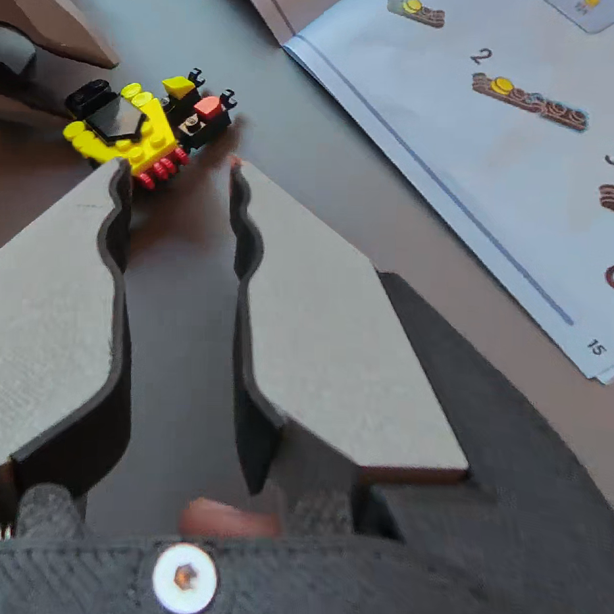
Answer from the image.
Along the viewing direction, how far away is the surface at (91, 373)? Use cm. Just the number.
7.2
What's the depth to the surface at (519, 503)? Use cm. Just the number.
7.2
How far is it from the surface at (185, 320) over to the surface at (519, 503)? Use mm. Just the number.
111
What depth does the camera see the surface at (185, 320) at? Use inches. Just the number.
6.4
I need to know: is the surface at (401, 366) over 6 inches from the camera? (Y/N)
N
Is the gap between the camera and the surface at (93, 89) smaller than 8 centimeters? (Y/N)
N
